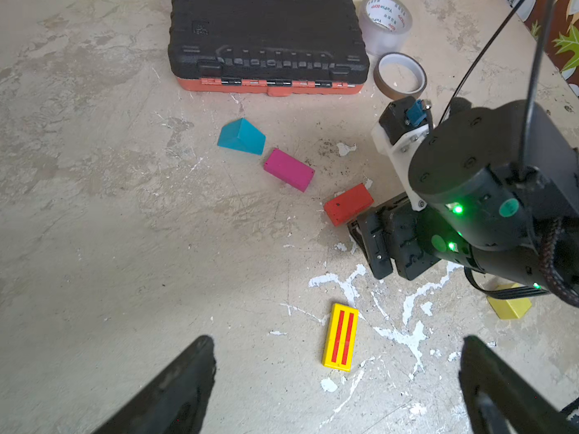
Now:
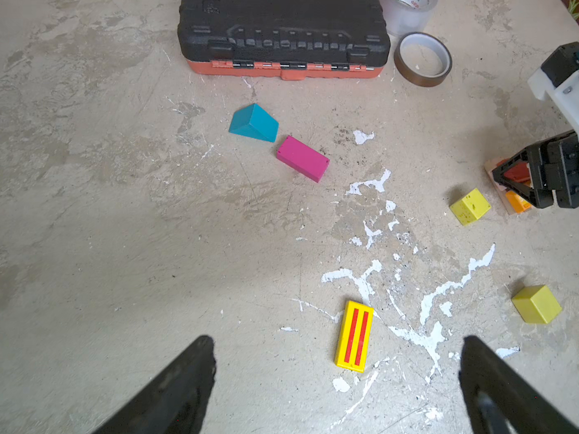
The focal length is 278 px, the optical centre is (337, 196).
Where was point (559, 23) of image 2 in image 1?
[522, 45]
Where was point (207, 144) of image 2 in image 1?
[196, 156]
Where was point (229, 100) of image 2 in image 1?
[217, 115]
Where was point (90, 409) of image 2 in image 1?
[79, 419]
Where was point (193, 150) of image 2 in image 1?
[182, 163]
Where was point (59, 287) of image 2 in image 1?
[47, 299]
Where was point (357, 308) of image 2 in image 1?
[343, 310]
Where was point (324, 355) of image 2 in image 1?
[312, 356]
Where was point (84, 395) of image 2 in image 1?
[73, 406]
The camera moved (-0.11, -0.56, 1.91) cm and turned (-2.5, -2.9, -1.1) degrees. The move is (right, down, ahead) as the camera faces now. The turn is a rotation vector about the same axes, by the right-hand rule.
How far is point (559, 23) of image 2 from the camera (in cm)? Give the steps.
In image 1: (522, 45)
Lens distortion: small, but non-square pixels can throw off triangulation
Depth by eye ~ 56.2 cm
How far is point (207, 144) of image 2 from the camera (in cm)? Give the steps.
In image 1: (196, 156)
Lens distortion: small
Corrected for the turn = (196, 156) rotated by (2.5, 2.9, 1.1) degrees = (213, 142)
Shift in x = 213 - 207 = 6 px, too small to triangulate
Depth by eye ~ 33.8 cm
